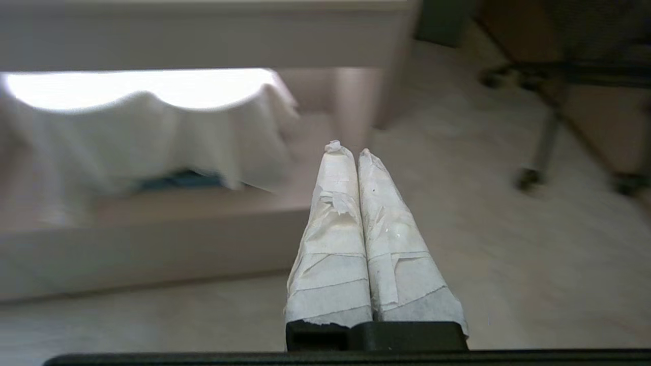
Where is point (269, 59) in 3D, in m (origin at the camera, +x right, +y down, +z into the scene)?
(-0.087, -0.187, 0.495)

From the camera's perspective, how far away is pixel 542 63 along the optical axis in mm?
1530

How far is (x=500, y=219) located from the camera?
4.483 ft

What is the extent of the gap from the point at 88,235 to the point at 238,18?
673mm

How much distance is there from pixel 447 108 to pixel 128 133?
1504 mm

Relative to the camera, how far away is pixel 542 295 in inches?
46.84

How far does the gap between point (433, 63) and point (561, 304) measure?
4.568ft

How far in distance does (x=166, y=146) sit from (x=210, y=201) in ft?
0.583

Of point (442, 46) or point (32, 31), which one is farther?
point (442, 46)

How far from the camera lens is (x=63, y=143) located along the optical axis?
675mm

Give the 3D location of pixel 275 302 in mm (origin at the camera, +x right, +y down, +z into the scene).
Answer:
(-172, 399, 1102)

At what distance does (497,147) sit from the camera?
62.82 inches

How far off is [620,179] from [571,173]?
20.1cm

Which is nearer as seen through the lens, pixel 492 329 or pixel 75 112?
pixel 75 112

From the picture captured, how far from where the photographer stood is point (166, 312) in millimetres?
1052

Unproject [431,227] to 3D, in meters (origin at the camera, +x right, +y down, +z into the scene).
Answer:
(0.413, 0.175, 1.302)

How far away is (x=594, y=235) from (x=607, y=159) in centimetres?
47.7

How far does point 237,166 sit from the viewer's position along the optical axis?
2.439 ft

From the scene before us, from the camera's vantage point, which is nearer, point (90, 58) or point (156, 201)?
point (90, 58)

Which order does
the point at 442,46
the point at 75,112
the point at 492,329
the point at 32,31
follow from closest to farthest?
1. the point at 32,31
2. the point at 75,112
3. the point at 492,329
4. the point at 442,46

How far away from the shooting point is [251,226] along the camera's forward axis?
0.870 m

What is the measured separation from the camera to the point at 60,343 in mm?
976

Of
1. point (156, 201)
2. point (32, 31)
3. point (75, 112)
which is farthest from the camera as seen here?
point (156, 201)
